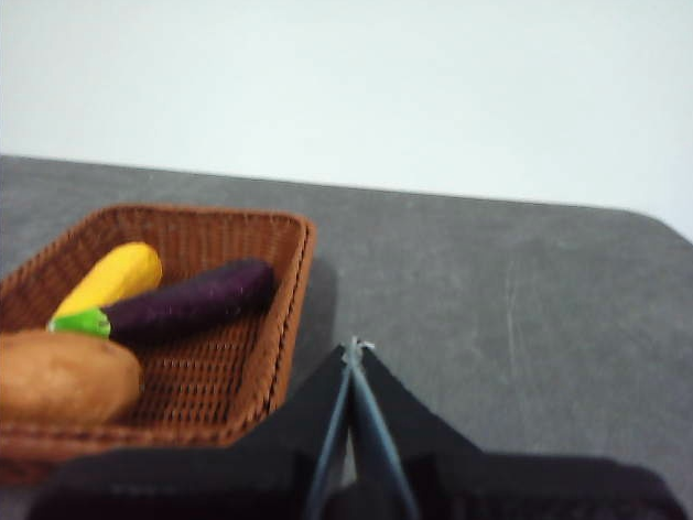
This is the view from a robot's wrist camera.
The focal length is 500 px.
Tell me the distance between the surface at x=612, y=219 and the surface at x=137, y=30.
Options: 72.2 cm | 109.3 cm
72.2 cm
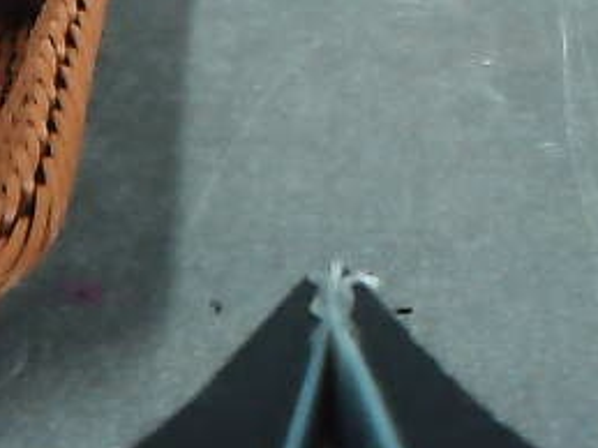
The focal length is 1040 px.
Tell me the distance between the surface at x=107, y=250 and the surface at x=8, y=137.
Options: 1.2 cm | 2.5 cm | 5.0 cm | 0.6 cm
5.0 cm
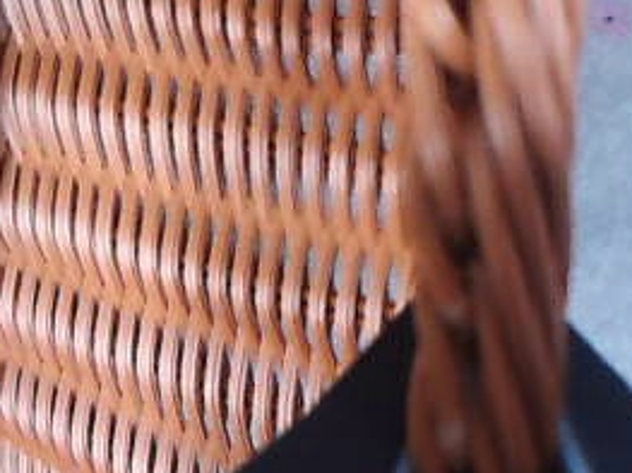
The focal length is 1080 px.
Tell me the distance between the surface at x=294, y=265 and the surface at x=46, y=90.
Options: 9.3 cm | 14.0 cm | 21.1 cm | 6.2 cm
6.2 cm
